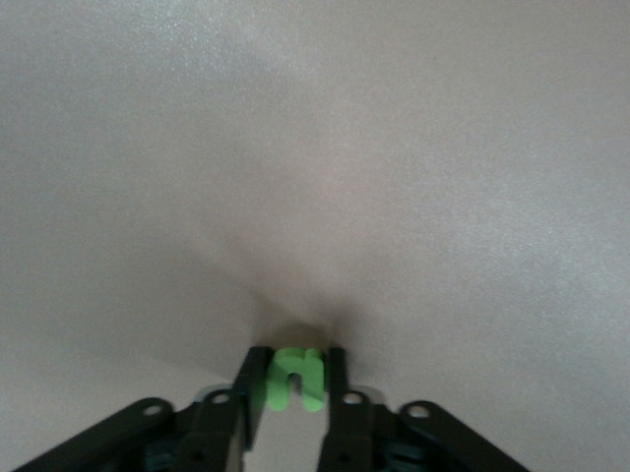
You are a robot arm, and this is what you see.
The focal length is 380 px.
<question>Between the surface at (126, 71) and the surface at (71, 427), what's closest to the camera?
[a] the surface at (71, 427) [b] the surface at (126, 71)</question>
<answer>b</answer>
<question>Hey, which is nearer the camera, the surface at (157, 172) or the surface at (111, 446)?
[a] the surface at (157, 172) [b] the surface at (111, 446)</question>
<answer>b</answer>
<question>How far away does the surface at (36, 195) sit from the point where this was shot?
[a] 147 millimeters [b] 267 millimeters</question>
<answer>a</answer>
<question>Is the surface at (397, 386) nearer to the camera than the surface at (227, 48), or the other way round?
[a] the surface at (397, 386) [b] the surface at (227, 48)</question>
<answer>b</answer>
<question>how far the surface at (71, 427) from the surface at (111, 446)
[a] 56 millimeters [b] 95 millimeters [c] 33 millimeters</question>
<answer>b</answer>
